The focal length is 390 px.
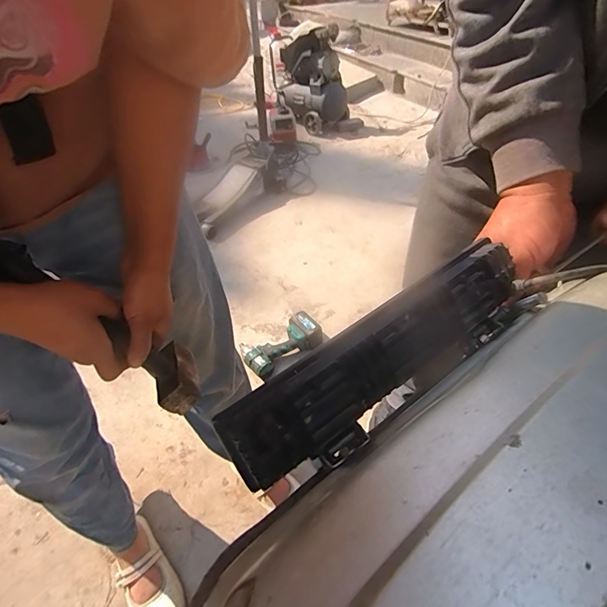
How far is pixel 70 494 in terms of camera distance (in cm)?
60.8

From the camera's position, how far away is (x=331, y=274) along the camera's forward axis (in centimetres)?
150.8

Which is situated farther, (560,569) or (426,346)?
(426,346)

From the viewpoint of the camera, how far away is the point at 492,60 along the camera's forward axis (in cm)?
35.6

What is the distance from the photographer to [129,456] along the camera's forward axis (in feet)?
3.361

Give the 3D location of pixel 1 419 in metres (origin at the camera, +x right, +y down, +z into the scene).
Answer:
(-0.374, 0.144, 0.481)

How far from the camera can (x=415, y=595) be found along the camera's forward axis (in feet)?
0.505

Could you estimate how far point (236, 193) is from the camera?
1874 millimetres

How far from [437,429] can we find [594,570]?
8.9 cm

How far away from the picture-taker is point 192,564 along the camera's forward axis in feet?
2.742

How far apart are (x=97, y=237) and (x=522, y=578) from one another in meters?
0.477

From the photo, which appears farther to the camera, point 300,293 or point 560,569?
point 300,293

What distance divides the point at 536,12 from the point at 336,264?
1.219 metres

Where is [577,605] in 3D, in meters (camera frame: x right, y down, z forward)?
(0.097, 0.107, 0.138)

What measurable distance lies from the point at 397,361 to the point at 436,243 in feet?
1.325

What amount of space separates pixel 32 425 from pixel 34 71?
0.461 meters

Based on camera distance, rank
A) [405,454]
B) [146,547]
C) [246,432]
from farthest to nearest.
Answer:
[146,547] → [246,432] → [405,454]

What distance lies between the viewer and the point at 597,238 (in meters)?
0.433

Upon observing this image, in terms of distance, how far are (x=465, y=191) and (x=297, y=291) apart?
941mm

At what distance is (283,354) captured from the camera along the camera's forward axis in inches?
47.81

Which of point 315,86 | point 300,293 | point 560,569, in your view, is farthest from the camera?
point 315,86

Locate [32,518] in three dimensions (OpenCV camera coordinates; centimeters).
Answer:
(-64.7, 51.3, 93.0)

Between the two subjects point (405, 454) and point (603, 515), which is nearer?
point (603, 515)
